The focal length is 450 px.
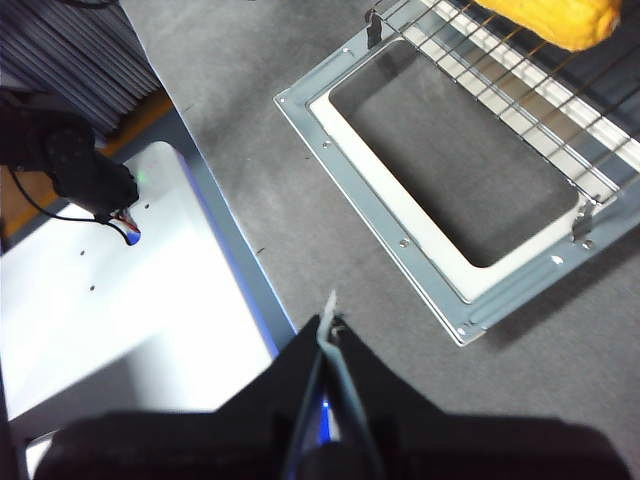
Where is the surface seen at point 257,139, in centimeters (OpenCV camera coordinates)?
(-7.6, -10.7, 48.7)

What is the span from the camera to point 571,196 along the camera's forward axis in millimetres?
352

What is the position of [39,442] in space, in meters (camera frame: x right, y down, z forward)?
(-0.285, 0.202, 0.445)

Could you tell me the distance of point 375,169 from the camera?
1.223 ft

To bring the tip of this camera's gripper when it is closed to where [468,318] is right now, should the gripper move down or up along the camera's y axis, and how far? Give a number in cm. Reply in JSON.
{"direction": "down", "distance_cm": 2.8}

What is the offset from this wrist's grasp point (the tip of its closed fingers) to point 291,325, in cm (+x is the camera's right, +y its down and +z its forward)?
(-3.2, 5.1, 26.6)

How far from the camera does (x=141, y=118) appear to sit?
1.85m

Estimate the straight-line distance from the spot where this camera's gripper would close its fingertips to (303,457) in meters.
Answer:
0.06

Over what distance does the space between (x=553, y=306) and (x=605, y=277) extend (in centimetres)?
4.1

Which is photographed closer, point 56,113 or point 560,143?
point 560,143

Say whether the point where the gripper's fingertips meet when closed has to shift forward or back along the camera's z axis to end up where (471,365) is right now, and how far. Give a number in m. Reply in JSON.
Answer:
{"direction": "forward", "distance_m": 0.202}

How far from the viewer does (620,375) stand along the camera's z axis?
0.30 m

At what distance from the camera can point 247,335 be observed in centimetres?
40.9

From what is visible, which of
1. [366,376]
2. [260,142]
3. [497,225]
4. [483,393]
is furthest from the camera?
[260,142]

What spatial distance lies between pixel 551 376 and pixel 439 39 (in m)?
0.30

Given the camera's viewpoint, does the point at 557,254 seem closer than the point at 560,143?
Yes

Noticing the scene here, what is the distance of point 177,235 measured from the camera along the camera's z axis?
1.563 ft

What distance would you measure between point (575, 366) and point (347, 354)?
274mm

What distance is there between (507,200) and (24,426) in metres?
0.52

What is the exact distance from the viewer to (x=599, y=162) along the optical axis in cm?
31.2

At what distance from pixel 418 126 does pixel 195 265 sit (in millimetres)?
257

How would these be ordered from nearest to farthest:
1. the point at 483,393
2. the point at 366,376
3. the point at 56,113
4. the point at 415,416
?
the point at 415,416 → the point at 366,376 → the point at 483,393 → the point at 56,113

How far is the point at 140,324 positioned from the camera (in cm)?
45.3

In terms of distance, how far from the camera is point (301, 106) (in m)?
0.42

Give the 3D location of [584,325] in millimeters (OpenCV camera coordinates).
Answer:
(180, 61, 318)

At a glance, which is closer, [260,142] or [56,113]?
[56,113]

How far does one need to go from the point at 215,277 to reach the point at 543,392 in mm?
297
